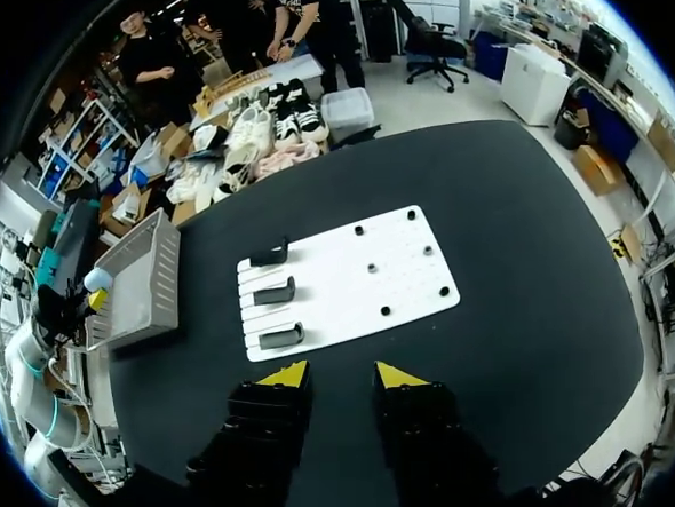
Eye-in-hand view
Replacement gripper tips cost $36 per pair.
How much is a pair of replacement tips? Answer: A pair of replacement tips costs $36.
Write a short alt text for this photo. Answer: A gripper with yellow tips faces a white board on a dark table in a cluttered workshop.
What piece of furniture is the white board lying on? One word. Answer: Table
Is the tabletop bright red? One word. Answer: No
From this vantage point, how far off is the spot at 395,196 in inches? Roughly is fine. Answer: about 15 inches
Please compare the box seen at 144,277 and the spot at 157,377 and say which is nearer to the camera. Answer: the spot at 157,377
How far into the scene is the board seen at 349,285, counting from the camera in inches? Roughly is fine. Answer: about 13 inches
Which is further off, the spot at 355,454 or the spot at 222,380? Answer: the spot at 222,380
